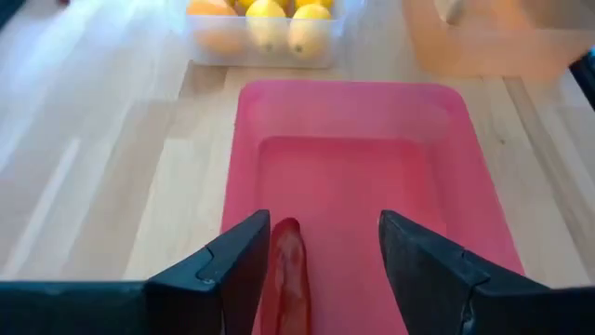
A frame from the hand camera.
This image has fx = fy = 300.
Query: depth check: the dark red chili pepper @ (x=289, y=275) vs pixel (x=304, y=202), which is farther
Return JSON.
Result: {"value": "pixel (x=304, y=202)"}
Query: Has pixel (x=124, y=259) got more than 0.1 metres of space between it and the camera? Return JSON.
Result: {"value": true}
